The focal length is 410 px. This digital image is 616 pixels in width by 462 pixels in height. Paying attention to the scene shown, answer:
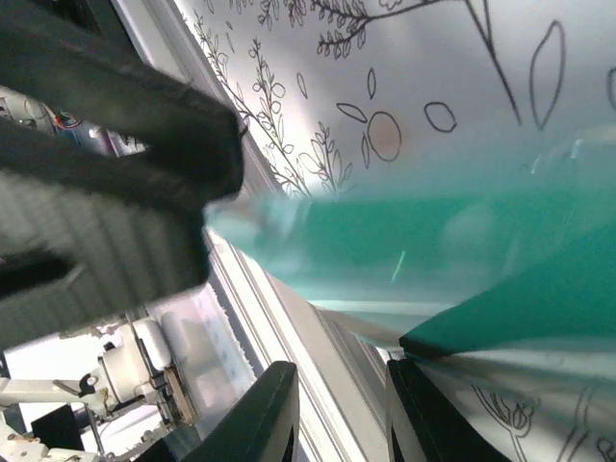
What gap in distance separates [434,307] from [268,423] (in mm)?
35

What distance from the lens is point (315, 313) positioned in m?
0.132

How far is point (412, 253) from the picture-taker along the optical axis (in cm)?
7.5

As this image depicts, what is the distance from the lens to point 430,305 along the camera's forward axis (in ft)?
0.248

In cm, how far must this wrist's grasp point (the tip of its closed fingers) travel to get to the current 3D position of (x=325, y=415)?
5.4

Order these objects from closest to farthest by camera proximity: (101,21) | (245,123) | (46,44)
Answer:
(46,44) < (245,123) < (101,21)

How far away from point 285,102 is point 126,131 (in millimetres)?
45

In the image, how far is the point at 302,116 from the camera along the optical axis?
0.314 ft

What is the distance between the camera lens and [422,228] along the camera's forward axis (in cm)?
7.1

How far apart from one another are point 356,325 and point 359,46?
0.063 m

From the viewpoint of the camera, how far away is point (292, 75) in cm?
9.4

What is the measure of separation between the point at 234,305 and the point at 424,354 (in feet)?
0.410

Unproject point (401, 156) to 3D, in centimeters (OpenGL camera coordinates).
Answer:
(1.6, 1.3, -7.1)

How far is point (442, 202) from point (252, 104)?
0.070 m

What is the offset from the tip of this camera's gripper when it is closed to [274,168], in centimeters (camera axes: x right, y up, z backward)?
(-1.9, 5.2, -2.3)

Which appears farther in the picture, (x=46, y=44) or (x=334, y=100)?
(x=334, y=100)

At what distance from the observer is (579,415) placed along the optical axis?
2.21 inches

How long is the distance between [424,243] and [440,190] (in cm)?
1.0

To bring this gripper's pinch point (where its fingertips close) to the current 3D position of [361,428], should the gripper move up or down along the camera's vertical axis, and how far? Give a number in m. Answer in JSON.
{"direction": "down", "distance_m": 0.026}

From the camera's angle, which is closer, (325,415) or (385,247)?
(385,247)

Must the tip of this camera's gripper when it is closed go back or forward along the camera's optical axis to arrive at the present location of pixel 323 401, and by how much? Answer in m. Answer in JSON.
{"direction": "forward", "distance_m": 0.044}

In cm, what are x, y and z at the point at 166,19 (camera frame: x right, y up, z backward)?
(-5.4, 8.1, -16.2)

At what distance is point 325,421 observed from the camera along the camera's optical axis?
142mm

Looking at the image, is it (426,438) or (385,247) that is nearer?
(426,438)

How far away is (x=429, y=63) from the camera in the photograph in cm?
6.0

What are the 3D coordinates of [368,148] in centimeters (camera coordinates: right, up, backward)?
(1.2, 1.6, -7.9)

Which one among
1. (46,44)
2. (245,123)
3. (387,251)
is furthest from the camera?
(245,123)
